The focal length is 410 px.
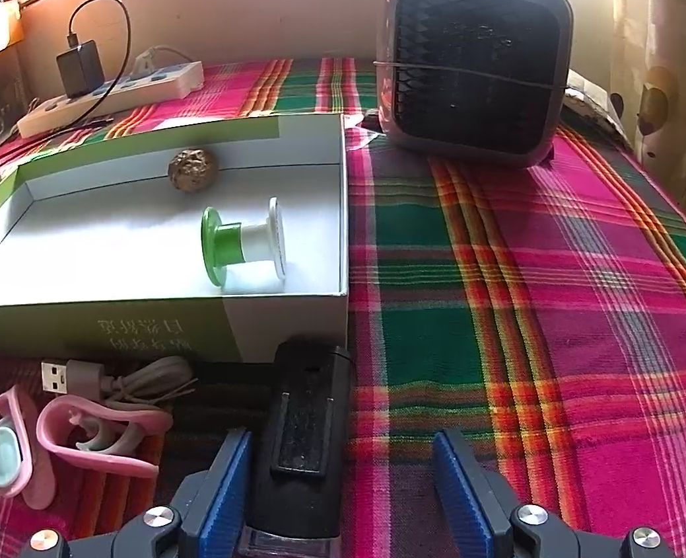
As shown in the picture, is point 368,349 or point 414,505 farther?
point 368,349

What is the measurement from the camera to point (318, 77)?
0.41m

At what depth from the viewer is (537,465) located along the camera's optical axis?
11.3 centimetres

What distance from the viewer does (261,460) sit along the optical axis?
99 mm

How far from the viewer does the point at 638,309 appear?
163 mm

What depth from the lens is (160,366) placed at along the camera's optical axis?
0.418 feet

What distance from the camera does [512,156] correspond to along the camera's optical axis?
0.23 metres

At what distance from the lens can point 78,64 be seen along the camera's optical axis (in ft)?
1.17

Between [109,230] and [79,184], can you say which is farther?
[79,184]

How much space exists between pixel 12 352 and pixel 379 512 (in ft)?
0.55

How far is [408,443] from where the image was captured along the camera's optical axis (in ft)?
0.40

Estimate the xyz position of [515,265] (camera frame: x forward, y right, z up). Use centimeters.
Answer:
(18.2, 8.2, 0.8)

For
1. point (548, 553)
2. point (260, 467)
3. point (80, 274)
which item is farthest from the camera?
point (80, 274)

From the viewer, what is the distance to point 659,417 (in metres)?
0.12

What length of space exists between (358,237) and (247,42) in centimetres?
43.4

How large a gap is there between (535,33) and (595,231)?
0.12 meters

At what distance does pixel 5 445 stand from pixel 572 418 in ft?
0.66

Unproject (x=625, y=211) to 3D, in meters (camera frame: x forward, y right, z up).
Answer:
(0.229, 0.193, 0.054)

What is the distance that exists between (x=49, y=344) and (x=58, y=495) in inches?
2.39

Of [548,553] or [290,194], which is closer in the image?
[548,553]

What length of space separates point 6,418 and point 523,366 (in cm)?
19.8

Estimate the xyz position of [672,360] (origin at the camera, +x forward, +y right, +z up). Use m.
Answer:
(0.141, 0.154, -0.031)

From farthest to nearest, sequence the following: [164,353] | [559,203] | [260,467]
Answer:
[559,203], [164,353], [260,467]
